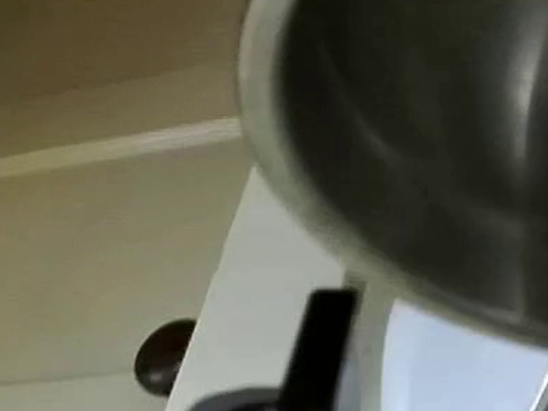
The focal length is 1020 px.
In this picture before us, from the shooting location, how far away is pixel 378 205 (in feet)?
0.690

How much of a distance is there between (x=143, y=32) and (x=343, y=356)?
103.1 cm

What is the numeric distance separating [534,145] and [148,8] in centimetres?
99.1

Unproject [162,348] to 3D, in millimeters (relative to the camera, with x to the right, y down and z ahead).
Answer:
(-70, 93, 678)

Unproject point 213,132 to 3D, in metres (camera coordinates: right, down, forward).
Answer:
(-0.052, -0.067, 0.946)

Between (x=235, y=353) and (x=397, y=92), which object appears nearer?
(x=397, y=92)

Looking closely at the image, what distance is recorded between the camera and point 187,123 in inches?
38.23

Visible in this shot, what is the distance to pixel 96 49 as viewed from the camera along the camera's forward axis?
3.781 feet

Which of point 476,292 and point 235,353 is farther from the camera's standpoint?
point 235,353

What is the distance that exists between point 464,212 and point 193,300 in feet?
1.929

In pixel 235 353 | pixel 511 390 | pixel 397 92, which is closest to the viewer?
pixel 397 92

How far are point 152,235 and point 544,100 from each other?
0.677 m

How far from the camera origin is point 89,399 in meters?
0.769

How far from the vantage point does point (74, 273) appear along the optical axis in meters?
0.885

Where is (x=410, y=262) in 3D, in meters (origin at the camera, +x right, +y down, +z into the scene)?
(0.029, 0.012, 0.213)

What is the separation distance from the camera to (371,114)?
20.8cm

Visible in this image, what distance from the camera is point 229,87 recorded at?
987 mm

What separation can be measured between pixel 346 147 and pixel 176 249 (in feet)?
2.146

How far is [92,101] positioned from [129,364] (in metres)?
0.381

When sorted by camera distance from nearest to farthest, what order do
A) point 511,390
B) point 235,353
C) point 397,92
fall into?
1. point 397,92
2. point 511,390
3. point 235,353

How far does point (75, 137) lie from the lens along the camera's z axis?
1.041 meters

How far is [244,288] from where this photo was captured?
57.8 centimetres
